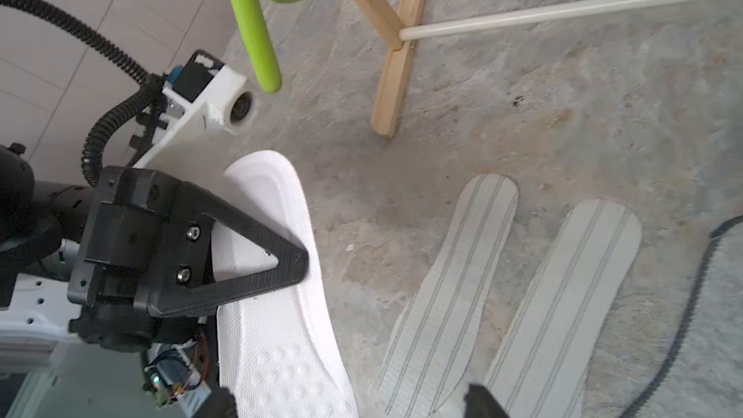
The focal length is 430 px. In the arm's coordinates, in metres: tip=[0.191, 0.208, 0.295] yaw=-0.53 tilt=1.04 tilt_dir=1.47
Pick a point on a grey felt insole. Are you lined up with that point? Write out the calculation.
Grey felt insole: pixel (742, 351)
Where the gripper would land if lowered vertically: (571, 386)
Gap right in the image ~ 0.102 m
Gap up in the image ~ 0.020 m
Image right, in the arm's axes = (cos(yaw), sin(yaw)) = (cos(-0.53), sin(-0.53)) = (0.863, -0.506)
Image up, in the arm's axes = (-sin(yaw), cos(yaw)) = (0.506, 0.863)
Move = gap right * image right + gap up * image up = 0.102 * (0.863, -0.506) + 0.020 * (0.506, 0.863) = (0.098, -0.034) m
New position = tip + move = (0.191, 0.208) + (0.098, -0.034) = (0.289, 0.174) m
Distance to move = sqrt(0.098**2 + (-0.034)**2) = 0.104 m
Lined up (within 0.02 m)? 0.104 >= 0.02, so no
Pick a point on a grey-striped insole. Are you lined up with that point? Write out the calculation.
Grey-striped insole: pixel (450, 285)
Where the gripper would land if lowered vertically: (571, 386)
Gap right in the image ~ -0.084 m
Gap up in the image ~ 0.075 m
Image right, in the arm's axes = (cos(yaw), sin(yaw)) = (cos(-0.53), sin(-0.53)) = (0.863, -0.506)
Image up, in the arm's axes = (-sin(yaw), cos(yaw)) = (0.506, 0.863)
Move = gap right * image right + gap up * image up = -0.084 * (0.863, -0.506) + 0.075 * (0.506, 0.863) = (-0.035, 0.107) m
New position = tip + move = (0.191, 0.208) + (-0.035, 0.107) = (0.156, 0.315) m
Distance to move = sqrt((-0.035)**2 + 0.107**2) = 0.113 m
Lined up (within 0.02 m)? 0.113 >= 0.02, so no
